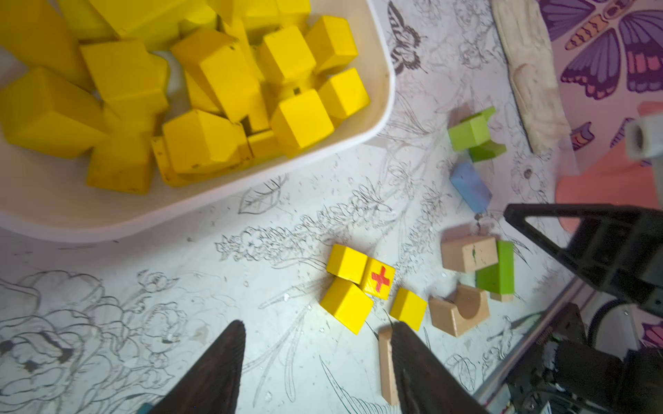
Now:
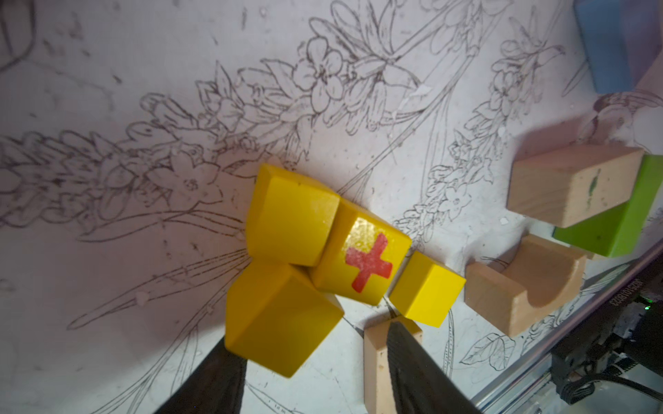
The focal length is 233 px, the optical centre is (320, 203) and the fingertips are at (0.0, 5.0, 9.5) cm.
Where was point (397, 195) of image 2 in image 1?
[387, 257]
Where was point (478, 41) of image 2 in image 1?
[412, 194]
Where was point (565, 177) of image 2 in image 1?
[459, 248]
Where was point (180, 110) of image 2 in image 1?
[311, 220]
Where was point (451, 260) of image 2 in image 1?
[420, 295]
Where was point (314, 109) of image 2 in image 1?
[353, 220]
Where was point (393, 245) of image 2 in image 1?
[388, 271]
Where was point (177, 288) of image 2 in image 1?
[299, 293]
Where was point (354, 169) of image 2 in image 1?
[369, 244]
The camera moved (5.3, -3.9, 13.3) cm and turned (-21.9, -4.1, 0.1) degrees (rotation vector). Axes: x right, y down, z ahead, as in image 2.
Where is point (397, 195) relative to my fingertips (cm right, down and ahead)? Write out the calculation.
Same point in image 1: (387, 257)
Lens distortion: small, but non-square pixels can throw off triangulation
Depth ≈ 11.6 cm
Right of the camera = (x - centre x) · depth / focal length = (397 - 320) · 11.6 / 233 = 3.8 cm
Down from the camera = (y - centre y) · depth / focal length = (195 - 203) · 11.6 / 233 = -0.4 cm
From the fingertips = (right, down, depth) - fingertips = (3.8, -0.4, 11.6) - (0.0, 5.0, 9.5) = (3.8, -5.4, 2.1) cm
Between the fingers? no
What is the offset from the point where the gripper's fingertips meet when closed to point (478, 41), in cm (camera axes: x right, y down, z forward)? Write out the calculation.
Same point in image 1: (412, 194)
Lens distortion: small, but non-square pixels can throw off triangulation
Depth ≈ 10.8 cm
Right of the camera ≈ 7.4 cm
Down from the camera ≈ -7.1 cm
From the fingertips = (right, down, depth) - fingertips = (7.4, -7.1, 10.8) - (0.0, 5.0, 9.5) = (7.4, -12.1, 1.3) cm
Between the fingers? no
